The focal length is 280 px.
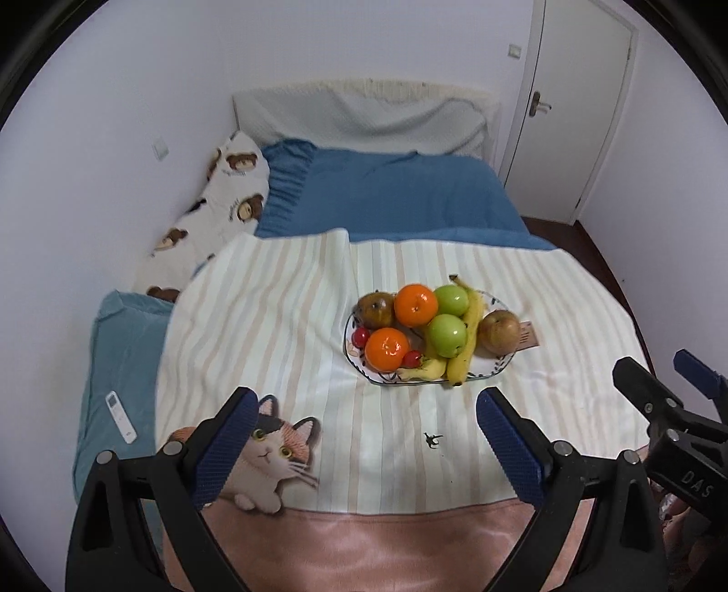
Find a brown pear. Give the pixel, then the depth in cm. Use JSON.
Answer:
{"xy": [375, 308], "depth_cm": 40.6}

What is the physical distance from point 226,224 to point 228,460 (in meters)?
1.14

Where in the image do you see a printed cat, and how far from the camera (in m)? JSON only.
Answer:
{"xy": [269, 460], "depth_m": 0.294}

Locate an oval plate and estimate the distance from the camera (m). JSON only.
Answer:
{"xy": [498, 366], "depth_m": 0.383}

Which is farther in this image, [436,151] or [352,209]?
[436,151]

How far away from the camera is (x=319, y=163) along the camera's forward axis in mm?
1341

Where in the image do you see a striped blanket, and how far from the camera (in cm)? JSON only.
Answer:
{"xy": [272, 328], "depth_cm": 41.8}

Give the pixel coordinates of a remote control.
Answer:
[121, 417]

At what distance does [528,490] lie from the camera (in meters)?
0.06

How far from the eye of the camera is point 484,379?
15.02 inches

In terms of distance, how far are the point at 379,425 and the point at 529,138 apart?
6.468 ft

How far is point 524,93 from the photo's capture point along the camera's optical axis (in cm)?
111.8

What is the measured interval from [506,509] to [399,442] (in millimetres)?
187

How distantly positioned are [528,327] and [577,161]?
2015 millimetres

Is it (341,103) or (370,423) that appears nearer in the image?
(370,423)

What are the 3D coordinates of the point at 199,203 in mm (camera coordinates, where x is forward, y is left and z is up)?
(1004, 728, 459)

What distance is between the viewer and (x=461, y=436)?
33.6 cm

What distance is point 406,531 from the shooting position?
0.26 m

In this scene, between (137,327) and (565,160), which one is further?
(565,160)

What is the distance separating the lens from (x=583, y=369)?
1.130 feet

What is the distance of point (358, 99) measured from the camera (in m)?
1.24

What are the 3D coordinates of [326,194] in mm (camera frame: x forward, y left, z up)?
(1181, 180, 515)
